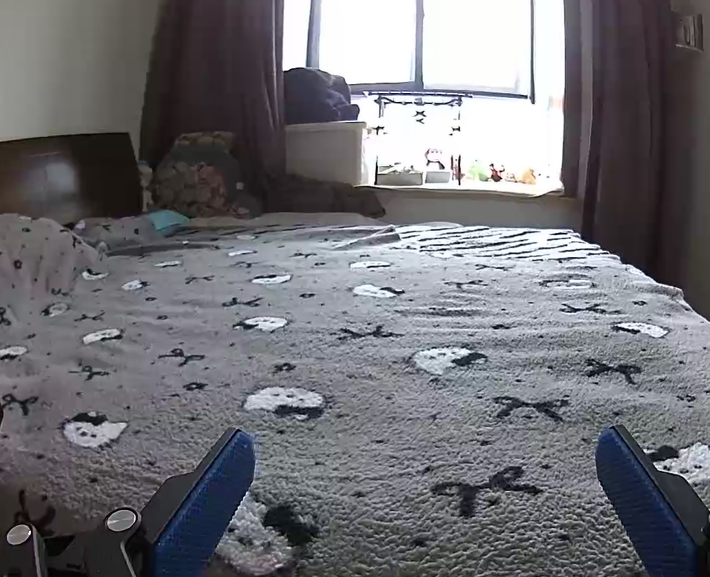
Could you estimate how far the point at (687, 444) is from the camera? It's roughly 0.29 meters from the lens.
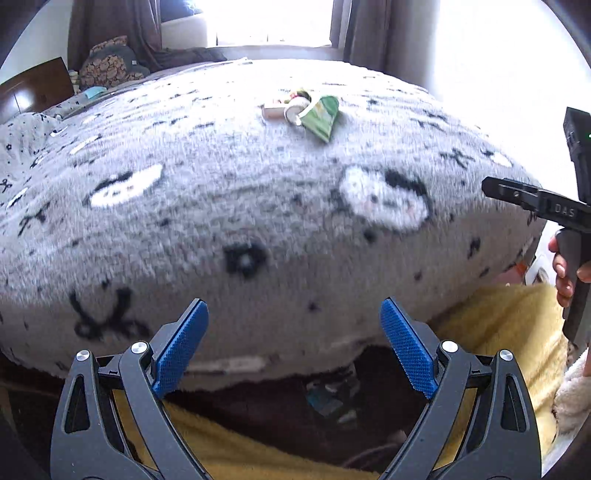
Could you estimate how far the point at (134, 332) is from the camera? It's roughly 0.13 meters from the lens.
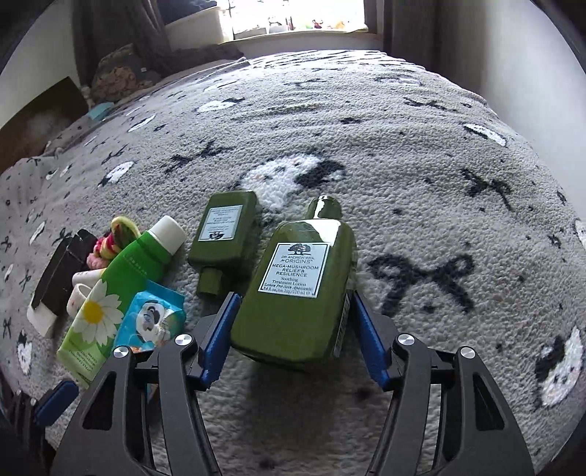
Could you estimate how far the point at (346, 226) is from the camera? It's roughly 0.12 meters from the lens.
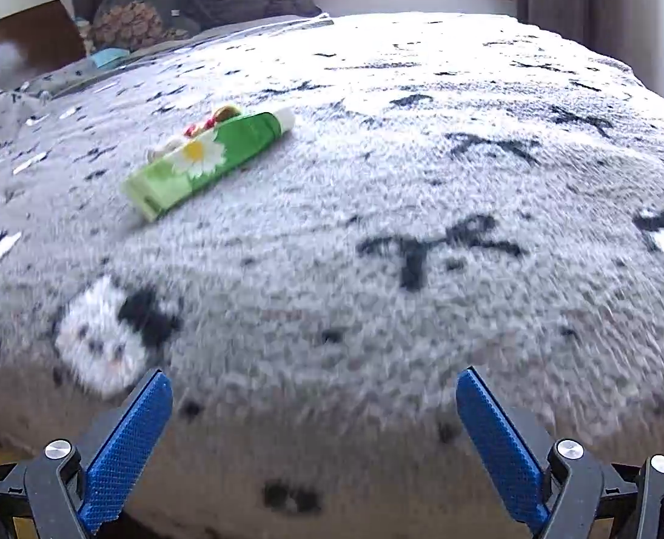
Could you estimate how far the point at (120, 207) is from the camera? It's roughly 0.27 meters from the lens.
